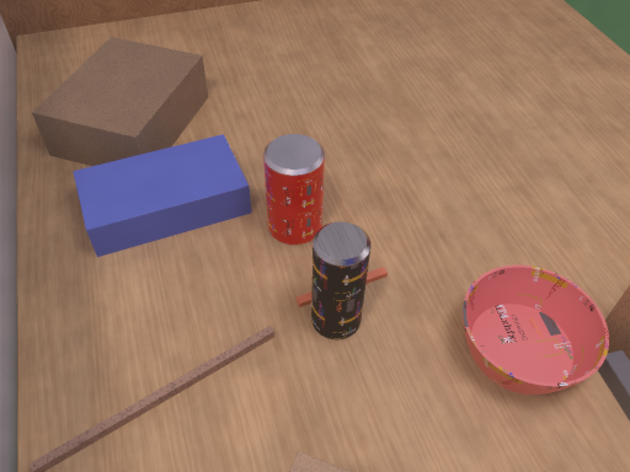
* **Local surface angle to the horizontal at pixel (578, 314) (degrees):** 72
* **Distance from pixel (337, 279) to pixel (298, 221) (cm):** 14.9
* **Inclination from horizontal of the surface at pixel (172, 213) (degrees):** 89
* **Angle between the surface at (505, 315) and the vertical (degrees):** 90
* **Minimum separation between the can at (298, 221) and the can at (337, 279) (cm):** 8.4
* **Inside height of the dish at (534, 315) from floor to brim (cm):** 4.7
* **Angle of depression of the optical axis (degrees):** 49
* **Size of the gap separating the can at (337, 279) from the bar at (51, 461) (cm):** 4.2
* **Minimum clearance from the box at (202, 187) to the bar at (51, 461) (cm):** 17.0
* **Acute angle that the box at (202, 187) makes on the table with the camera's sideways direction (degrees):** 23
